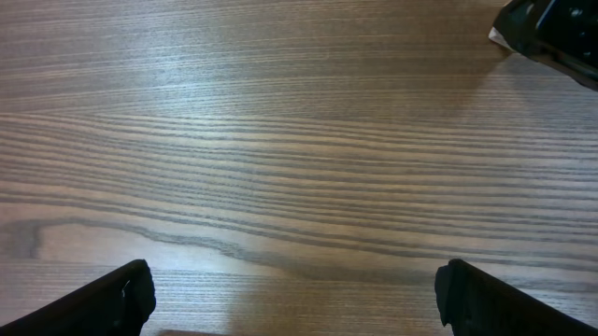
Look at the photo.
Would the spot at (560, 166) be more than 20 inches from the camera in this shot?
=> No
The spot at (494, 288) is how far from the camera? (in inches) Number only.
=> 3
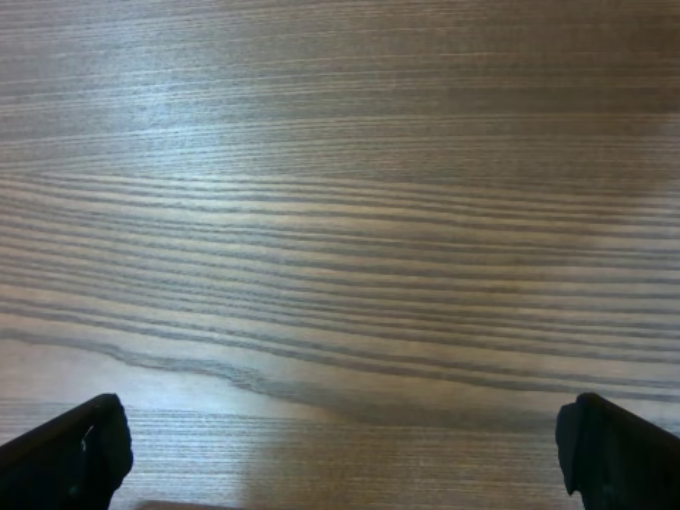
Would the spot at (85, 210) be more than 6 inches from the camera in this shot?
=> Yes
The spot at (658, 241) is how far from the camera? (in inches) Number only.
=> 10
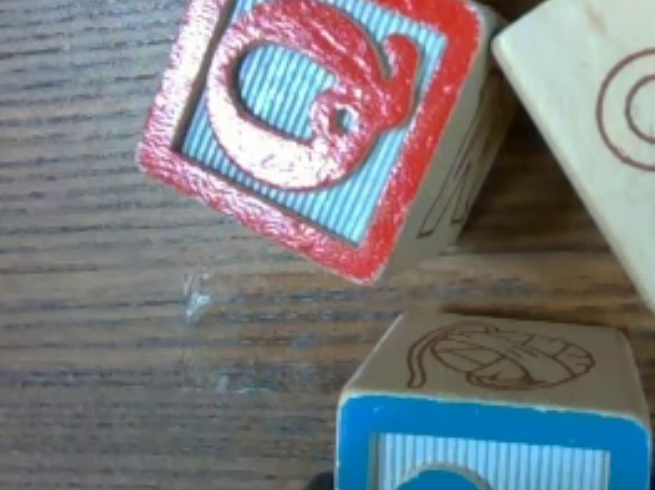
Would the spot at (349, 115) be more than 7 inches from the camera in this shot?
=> No
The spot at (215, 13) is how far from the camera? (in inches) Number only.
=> 3
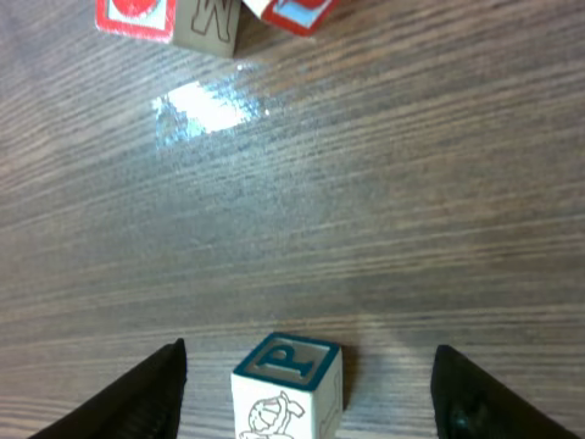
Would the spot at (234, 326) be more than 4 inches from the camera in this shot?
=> Yes
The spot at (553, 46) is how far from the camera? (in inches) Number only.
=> 4
